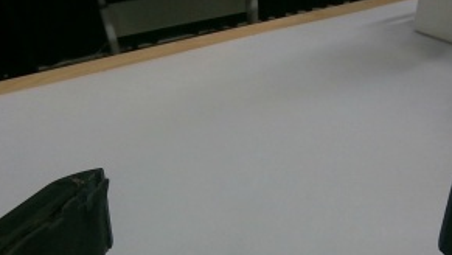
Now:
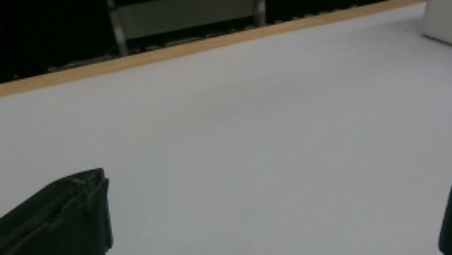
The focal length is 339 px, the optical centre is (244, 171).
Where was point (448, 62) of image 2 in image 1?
[441, 59]
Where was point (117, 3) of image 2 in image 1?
[107, 1]
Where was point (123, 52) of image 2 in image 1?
[115, 50]
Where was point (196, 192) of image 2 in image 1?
[190, 192]
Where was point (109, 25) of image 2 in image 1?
[100, 23]
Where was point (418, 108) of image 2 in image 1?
[413, 104]
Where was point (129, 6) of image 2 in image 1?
[120, 4]
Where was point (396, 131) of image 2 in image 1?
[391, 128]
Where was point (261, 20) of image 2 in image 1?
[254, 17]
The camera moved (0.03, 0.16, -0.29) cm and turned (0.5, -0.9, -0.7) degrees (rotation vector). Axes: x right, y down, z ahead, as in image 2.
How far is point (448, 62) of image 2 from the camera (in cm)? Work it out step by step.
Same point in image 1: (441, 59)
Lens distortion: small
Corrected for the turn = (441, 59) rotated by (-0.5, 0.9, 0.7) degrees = (449, 64)
Parallax in y = 64 − 62 = 2 px, too small to triangulate
Estimated depth ≈ 37.6 cm
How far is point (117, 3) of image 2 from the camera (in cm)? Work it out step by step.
Same point in image 1: (107, 1)
Lens distortion: small
Corrected for the turn = (107, 1) rotated by (-0.5, 0.9, 0.7) degrees = (116, 4)
Parallax in x = 116 − 117 = -1 px, too small to triangulate
Estimated depth ≈ 155.4 cm
